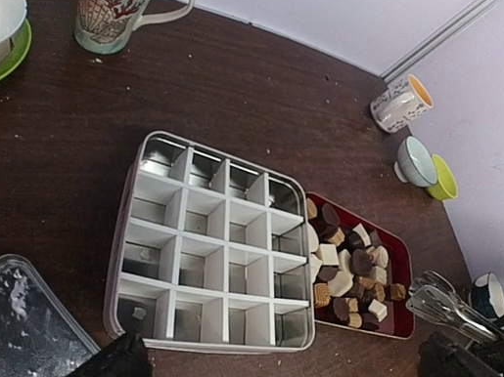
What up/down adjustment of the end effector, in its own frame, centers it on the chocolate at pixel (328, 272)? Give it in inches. The TCP, moving up or down in the gripper's own frame to center on the chocolate at pixel (328, 272), needs to go 6.7 in down.
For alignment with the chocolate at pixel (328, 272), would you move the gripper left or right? Measured against the claw, the chocolate at pixel (328, 272) lies right.
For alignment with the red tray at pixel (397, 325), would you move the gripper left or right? Measured against the claw, the red tray at pixel (397, 325) lies right.
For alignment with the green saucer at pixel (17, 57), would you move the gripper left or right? Measured against the claw, the green saucer at pixel (17, 57) lies left.
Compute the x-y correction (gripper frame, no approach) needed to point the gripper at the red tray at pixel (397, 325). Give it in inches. In the tool frame, pointing the fingers straight at the red tray at pixel (397, 325) calls for a shift of 6.7 in to the right and 11.4 in down.
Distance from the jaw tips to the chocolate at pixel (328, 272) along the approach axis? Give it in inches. Measured along the approach axis, the fingertips are short of the chocolate at pixel (328, 272) by 9.7 in.
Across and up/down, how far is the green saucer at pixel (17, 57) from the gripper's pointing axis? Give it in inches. The sideways and vertical offset from the gripper's axis to the green saucer at pixel (17, 57) is 11.0 in to the left and 4.1 in up.
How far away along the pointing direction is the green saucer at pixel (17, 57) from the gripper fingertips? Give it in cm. The remaining forward travel before the fingers are even with the green saucer at pixel (17, 57) is 21.6 cm.
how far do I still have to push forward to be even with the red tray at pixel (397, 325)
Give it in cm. Depth-wise, along the approach, the red tray at pixel (397, 325) lies in front of the fingers by 25.5 cm.
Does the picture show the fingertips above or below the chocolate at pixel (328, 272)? The fingertips appear below the chocolate at pixel (328, 272) in the picture.
